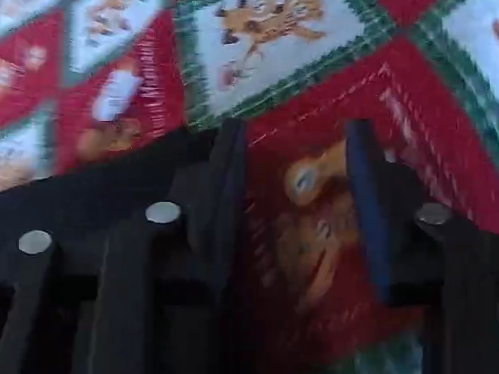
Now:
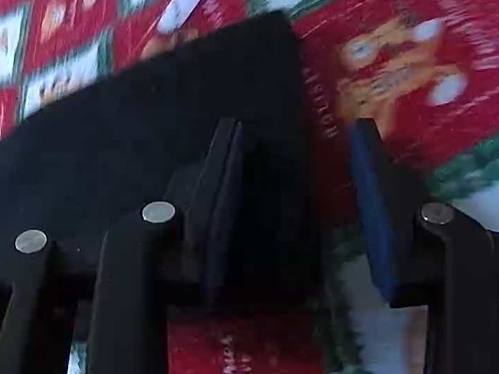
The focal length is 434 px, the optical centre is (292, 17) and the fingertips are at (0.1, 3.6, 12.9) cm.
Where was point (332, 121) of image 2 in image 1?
[270, 265]
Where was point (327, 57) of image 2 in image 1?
[268, 182]
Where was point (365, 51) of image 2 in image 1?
[309, 182]
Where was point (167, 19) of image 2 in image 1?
[103, 104]
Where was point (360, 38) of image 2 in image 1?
[305, 163]
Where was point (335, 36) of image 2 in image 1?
[277, 156]
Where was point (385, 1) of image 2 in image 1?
[334, 116]
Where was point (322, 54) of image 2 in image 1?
[263, 178]
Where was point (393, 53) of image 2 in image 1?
[339, 190]
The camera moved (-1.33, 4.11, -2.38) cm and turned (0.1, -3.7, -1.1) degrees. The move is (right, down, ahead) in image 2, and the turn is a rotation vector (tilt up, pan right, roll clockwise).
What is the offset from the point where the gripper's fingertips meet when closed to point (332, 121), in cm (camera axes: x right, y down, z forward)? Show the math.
In image 1: (270, 265)
Lens distortion: too large to triangulate
Depth ~ 14.1 cm
Right of the camera = (x - centre x) * depth / focal length = (332 - 292) * 14.1 / 434 = 1.3 cm
Down from the camera = (y - centre y) * depth / focal length = (121 - 17) * 14.1 / 434 = 3.4 cm
Offset = (right, down, depth) - fingertips = (1.3, 3.4, 14.1) - (0.1, 3.6, 12.9) = (1.2, -0.2, 1.2) cm
Between the fingers? maybe
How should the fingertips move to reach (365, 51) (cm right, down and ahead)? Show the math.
In image 1: (309, 182)
Lens distortion: small
With the camera's turn undone = (309, 182) rotated by (-0.1, 3.7, 1.1) degrees = (334, 184)
Shift in y = 184 - 51 = 133 px
Pixels from centre = 184 - 17 = 167 px
Depth = (focal length * move down - pixels from centre * move ahead) / shift = (434 * 4.11 - 167 * (-2.38)) / 133 = (1783.74 - (-397.46)) / 133 = 2181.2 / 133 = 16.4 cm
Right of the camera = (x - centre x) * depth / focal length = (365 - 292) * 16.4 / 434 = 2.8 cm
Down from the camera = (y - centre y) * depth / focal length = (51 - 17) * 16.4 / 434 = 1.3 cm
Offset = (right, down, depth) - fingertips = (2.8, 1.3, 16.4) - (0.1, 3.6, 12.9) = (2.7, -2.3, 3.5) cm
Between the fingers? no
